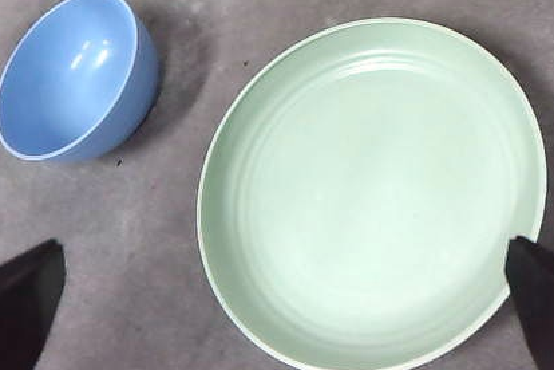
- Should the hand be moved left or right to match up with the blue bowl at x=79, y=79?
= left
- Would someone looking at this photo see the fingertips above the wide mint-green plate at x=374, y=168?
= no
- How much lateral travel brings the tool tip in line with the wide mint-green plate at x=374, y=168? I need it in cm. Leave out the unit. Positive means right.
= +5
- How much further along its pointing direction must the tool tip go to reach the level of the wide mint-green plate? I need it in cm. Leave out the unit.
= 21
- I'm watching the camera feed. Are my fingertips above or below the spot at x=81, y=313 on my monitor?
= above
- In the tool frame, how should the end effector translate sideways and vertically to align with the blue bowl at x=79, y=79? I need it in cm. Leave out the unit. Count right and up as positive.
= -17, -8
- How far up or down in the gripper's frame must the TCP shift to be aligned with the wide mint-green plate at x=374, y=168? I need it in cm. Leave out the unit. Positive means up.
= -8
